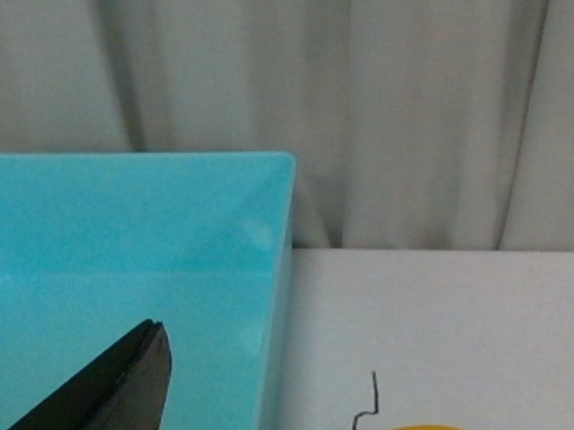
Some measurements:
What is the distance between the camera and point (x=197, y=15)? Measure in centimetres. A rough figure will do. 43
How far off is point (x=378, y=358) from point (x=49, y=2)? Measure in centimetres. A rough figure will do. 31
Depth reading at point (x=49, y=2)? Measure in centimetres. A rough figure will do. 43
How far back from the lens is point (x=61, y=10)? Measure in centimetres. A rough figure will do. 44
Checking: how far is point (x=378, y=358) from my camera right now? Measure in centimetres. A rough figure will do. 45
Which is the far one, point (x=140, y=355) or point (x=254, y=46)? point (x=254, y=46)
camera to point (x=477, y=375) distance pls
Measure in centimetres. A rough figure will do. 43
